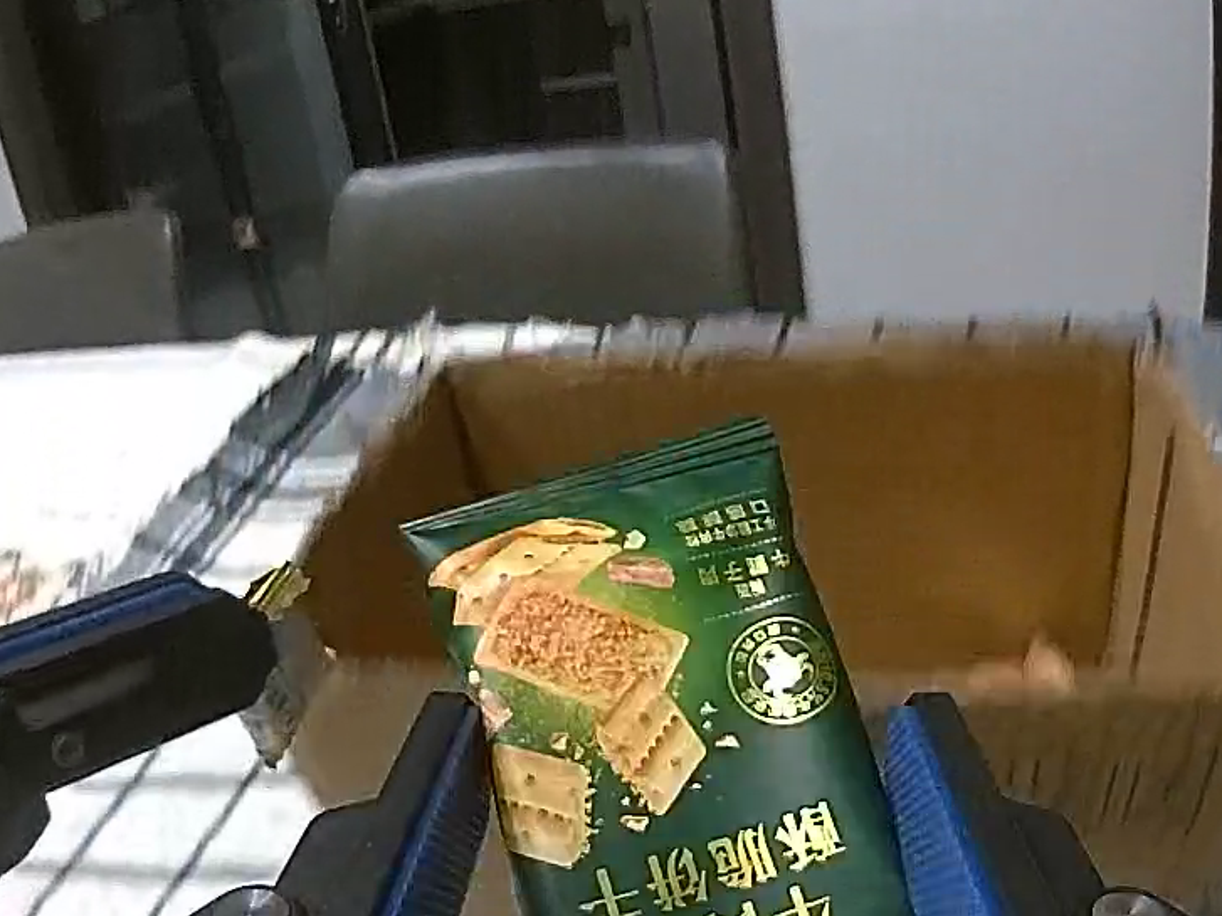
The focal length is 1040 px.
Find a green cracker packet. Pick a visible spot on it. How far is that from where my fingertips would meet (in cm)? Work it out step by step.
Where the fingertips would meet: pixel (697, 724), depth ≈ 12.9 cm
Green cracker packet: pixel (631, 619), depth ≈ 12.3 cm
Ahead = object depth - fingertip depth = 12.3 - 12.9 = -0.6 cm
Right of the fingertips ≈ -0.8 cm
Down from the fingertips ≈ -1.5 cm
Total distance = √(ahead² + right² + down²) = √((-0.6)² + (-0.8)² + (-1.5)²) = 1.8 cm
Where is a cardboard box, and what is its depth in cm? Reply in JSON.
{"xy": [994, 498], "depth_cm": 33.0}
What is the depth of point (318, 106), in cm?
167.8
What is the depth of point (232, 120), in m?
1.724
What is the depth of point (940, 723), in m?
0.111
